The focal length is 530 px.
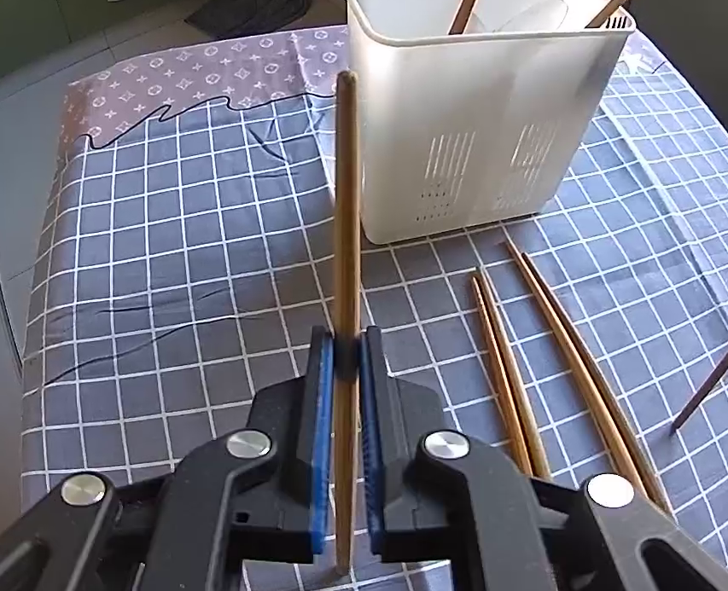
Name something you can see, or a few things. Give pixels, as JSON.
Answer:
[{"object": "light chopstick", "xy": [346, 203]}]

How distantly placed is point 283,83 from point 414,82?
231mm

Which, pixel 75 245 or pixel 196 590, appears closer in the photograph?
pixel 196 590

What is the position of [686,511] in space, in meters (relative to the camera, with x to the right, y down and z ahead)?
(0.192, 0.138, 0.254)

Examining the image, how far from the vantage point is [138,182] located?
13.99 inches

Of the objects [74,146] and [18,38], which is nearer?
[74,146]

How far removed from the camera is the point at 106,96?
0.400 m

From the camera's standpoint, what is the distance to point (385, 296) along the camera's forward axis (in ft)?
1.048

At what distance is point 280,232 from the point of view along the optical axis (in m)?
0.339

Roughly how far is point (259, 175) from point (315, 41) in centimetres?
17.0

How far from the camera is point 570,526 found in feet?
0.224

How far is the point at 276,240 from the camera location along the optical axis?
336 mm

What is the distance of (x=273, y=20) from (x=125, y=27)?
0.538 meters

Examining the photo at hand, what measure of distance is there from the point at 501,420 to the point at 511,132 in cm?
15.8

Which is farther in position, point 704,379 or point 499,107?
point 704,379

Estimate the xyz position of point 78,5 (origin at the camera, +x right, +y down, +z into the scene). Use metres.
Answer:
(-0.935, -0.914, 1.332)

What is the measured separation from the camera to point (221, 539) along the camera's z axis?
6.2 cm

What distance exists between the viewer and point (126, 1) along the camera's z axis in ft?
4.703
